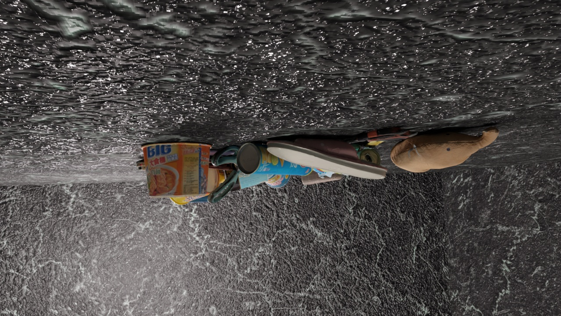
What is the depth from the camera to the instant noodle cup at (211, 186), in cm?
114.0
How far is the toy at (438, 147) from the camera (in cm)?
82.4
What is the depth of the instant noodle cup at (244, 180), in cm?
114.6
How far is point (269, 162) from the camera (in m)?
0.905
